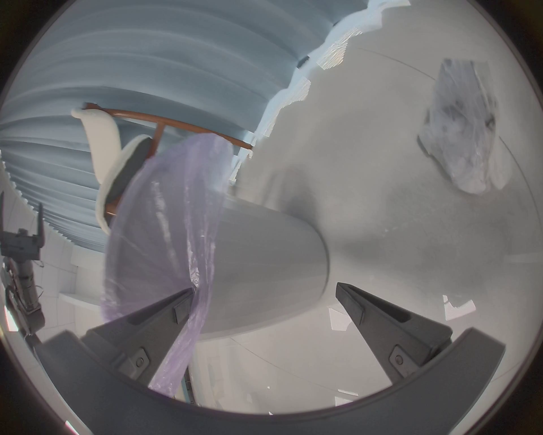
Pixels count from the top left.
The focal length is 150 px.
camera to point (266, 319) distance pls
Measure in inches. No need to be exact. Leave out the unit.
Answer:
5
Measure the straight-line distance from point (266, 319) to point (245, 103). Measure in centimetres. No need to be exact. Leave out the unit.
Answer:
63
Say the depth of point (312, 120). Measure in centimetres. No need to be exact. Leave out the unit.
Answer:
30
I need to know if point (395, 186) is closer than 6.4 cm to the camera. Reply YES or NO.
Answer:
NO
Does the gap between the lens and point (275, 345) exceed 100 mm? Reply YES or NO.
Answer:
YES
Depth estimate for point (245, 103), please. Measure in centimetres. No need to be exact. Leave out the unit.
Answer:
45
